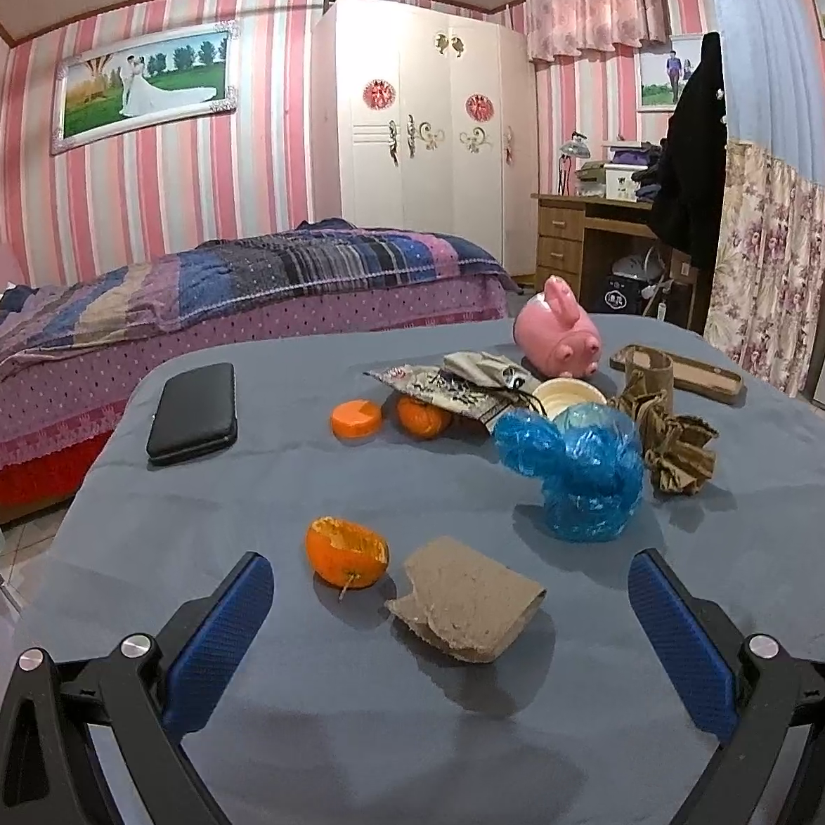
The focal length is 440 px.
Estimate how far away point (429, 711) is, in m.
0.149
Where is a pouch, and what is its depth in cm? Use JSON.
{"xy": [449, 388], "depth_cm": 34.2}
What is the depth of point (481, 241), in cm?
286.7
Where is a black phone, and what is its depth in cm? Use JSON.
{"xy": [194, 413], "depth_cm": 33.3}
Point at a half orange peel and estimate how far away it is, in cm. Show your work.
Position in the image: (347, 551)
Opposite edges: (304, 542), (386, 570)
Size in pixels = sqrt((386 - 304)**2 + (570 - 542)**2) = 87 px
Physical size ~ 4.2 cm
Depth = focal length * physical size / size in pixels = 440 * 4.2 / 87 = 21.2 cm
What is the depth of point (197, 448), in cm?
30.0
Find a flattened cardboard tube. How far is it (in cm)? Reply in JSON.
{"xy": [466, 608], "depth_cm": 16.5}
